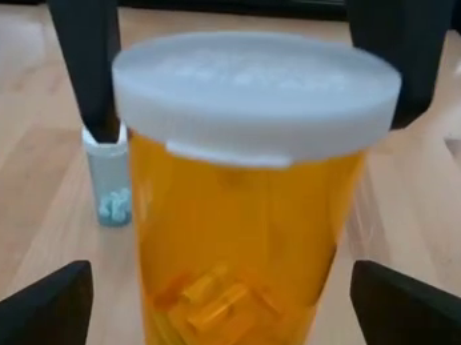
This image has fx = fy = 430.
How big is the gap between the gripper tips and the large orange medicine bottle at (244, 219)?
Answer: Distance is 5.3 cm.
